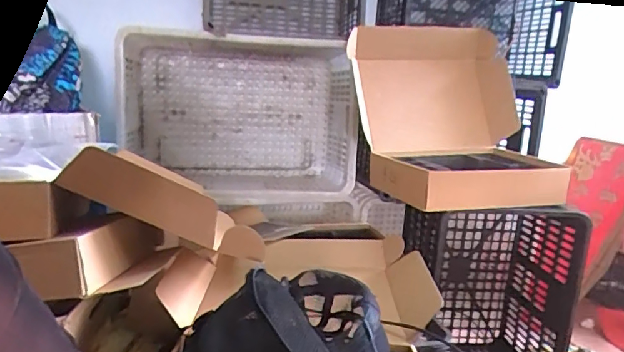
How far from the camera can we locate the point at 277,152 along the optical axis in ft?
4.538

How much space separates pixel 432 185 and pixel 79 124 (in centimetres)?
70.8

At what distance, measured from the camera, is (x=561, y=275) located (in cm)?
110.7

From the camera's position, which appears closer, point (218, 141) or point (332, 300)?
point (332, 300)

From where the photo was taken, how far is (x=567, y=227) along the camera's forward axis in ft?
3.427

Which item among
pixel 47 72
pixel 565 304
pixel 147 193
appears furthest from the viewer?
pixel 565 304

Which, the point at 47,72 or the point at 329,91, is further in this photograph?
the point at 329,91

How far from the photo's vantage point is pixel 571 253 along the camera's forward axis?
1.068 meters

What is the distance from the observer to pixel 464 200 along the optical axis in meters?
0.959

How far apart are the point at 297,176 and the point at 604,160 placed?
38.41 inches

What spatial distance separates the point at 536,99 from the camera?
1.382 metres

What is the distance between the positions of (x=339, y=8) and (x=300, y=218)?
58.7cm

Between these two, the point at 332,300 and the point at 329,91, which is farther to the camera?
the point at 329,91

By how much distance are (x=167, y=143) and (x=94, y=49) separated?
11.22 inches

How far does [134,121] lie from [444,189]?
2.575ft

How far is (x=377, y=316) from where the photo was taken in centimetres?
67.9

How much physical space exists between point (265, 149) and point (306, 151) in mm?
117

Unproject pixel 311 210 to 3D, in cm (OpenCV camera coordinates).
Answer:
(-0.1, 9.9, 138.0)

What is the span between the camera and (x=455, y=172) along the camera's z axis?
0.939 meters

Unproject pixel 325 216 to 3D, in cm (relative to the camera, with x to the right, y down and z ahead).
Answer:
(3.8, 11.4, 136.7)

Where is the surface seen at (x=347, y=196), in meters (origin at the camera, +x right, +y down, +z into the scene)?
(0.093, 0.053, 1.251)

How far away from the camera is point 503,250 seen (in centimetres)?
127.0

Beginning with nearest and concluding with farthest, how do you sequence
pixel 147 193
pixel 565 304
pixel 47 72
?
pixel 147 193 < pixel 47 72 < pixel 565 304
